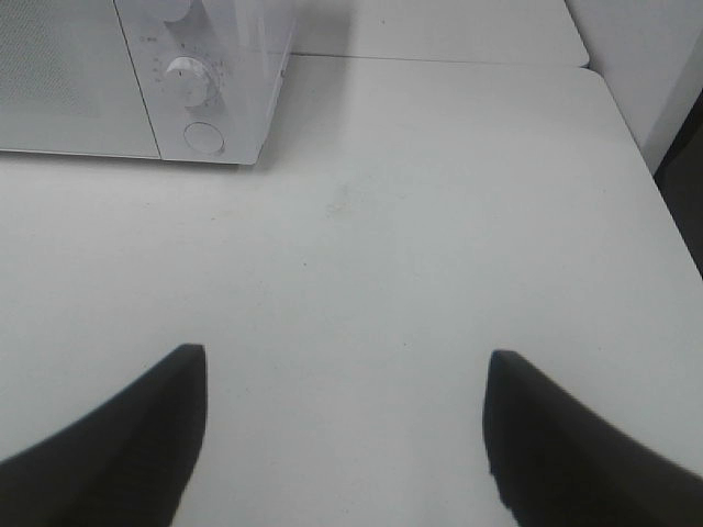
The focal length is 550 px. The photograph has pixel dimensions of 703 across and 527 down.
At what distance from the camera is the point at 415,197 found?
0.522m

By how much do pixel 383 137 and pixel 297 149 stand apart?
93mm

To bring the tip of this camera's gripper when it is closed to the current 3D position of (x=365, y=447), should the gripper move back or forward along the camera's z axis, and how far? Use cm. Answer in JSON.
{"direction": "forward", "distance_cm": 23.8}

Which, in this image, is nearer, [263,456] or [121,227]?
[263,456]

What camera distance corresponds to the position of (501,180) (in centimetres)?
54.0

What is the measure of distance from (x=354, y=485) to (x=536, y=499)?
26.7 cm

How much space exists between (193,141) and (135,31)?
106 mm

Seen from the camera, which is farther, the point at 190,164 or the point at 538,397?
the point at 190,164

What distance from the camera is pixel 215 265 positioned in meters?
0.461

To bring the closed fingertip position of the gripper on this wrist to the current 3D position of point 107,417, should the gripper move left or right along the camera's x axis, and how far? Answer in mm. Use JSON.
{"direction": "left", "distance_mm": 37}

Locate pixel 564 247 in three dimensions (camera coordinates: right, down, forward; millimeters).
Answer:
(185, 3, 481)

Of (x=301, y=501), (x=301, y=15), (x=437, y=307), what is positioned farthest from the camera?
(x=301, y=15)

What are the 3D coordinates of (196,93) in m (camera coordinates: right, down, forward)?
(-0.128, -0.123, 0.454)

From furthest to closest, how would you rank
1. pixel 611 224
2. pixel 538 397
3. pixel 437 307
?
pixel 611 224
pixel 437 307
pixel 538 397

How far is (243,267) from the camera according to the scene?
0.459 meters

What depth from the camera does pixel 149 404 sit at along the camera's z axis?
0.087 m

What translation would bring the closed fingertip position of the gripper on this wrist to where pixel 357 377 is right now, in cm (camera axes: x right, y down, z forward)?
(0.4, 6.4, 27.2)

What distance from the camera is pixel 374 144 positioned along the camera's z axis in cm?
57.6

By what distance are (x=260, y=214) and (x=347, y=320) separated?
14.1 cm

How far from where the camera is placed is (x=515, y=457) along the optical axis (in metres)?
0.106

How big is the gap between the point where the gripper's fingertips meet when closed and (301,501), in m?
0.251

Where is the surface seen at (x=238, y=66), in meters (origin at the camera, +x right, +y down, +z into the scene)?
(-0.093, -0.146, 0.454)

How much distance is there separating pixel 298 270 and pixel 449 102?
295 mm

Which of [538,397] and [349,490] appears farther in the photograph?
[349,490]

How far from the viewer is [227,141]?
50.9 centimetres

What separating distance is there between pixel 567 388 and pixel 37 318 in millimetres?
395

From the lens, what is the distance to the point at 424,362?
401mm
